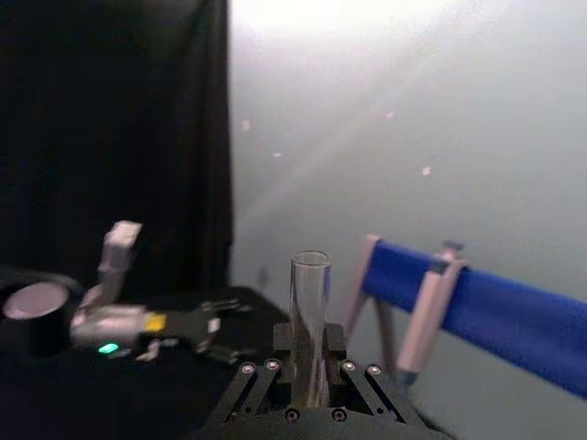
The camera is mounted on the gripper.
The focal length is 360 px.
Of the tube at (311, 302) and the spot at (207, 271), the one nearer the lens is the tube at (311, 302).
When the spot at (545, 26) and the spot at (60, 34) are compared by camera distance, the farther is the spot at (60, 34).
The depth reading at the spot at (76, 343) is 44 centimetres.
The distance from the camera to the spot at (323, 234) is 73 centimetres.
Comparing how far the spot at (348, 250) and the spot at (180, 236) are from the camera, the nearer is the spot at (348, 250).
